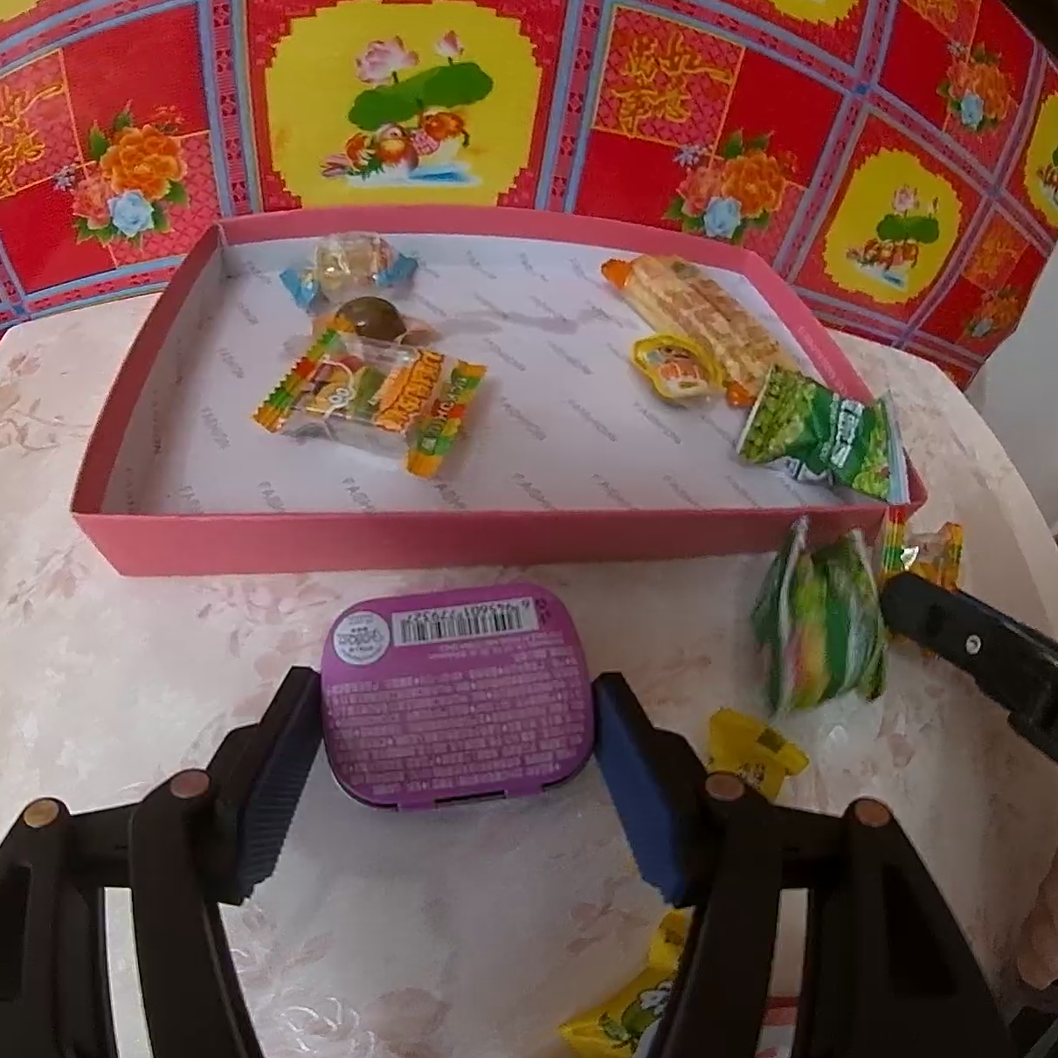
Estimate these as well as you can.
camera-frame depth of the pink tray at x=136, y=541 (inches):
4.8
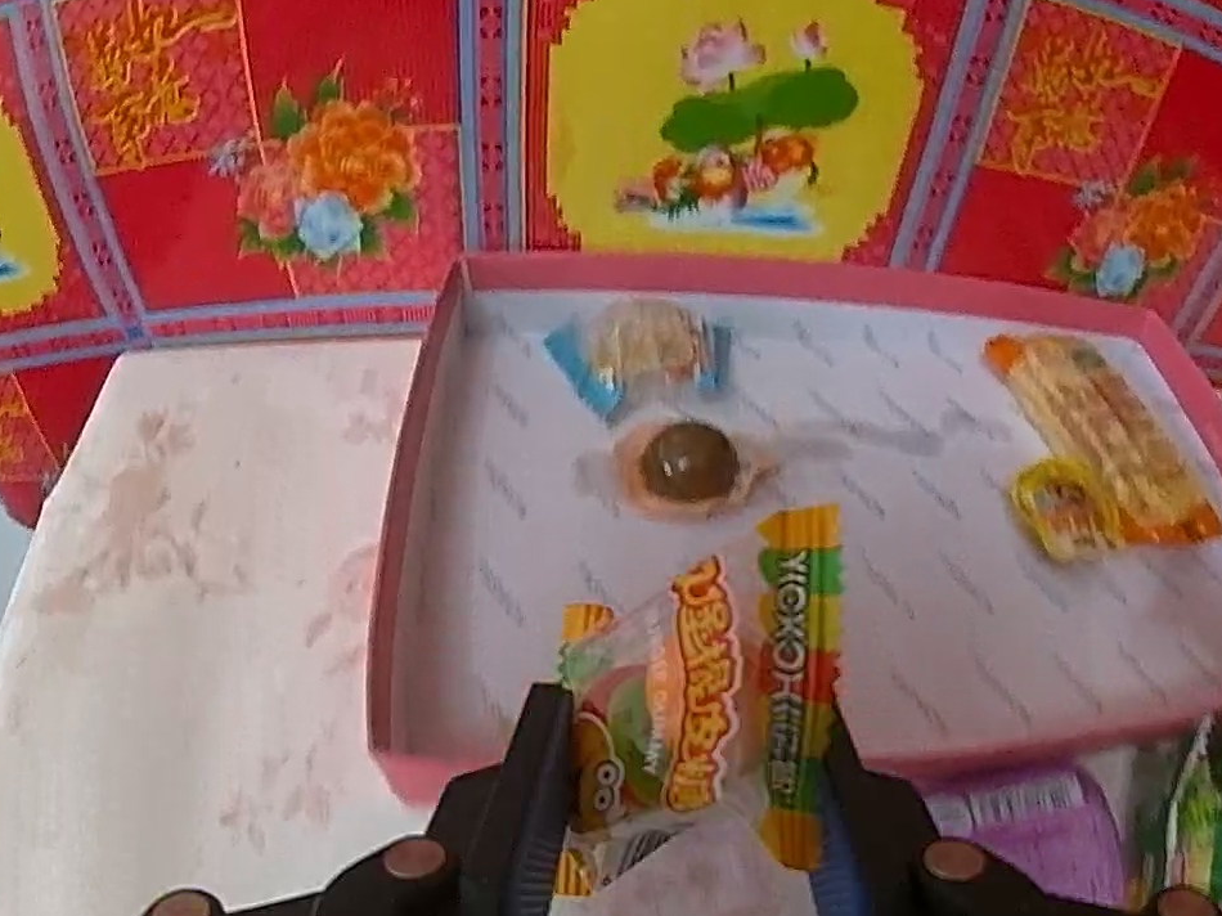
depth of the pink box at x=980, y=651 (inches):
8.2
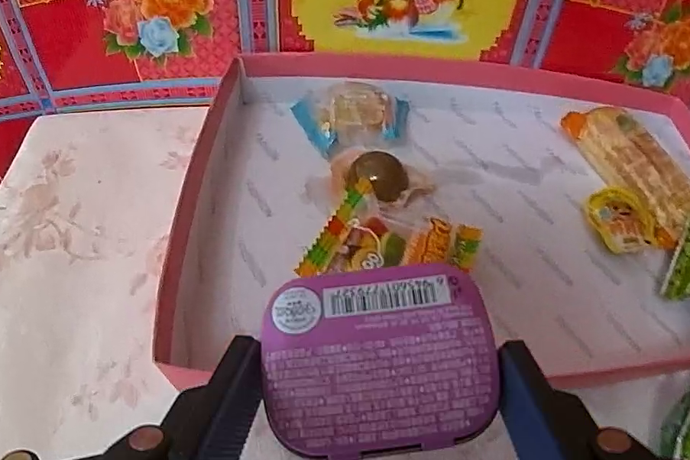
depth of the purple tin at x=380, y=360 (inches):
4.2
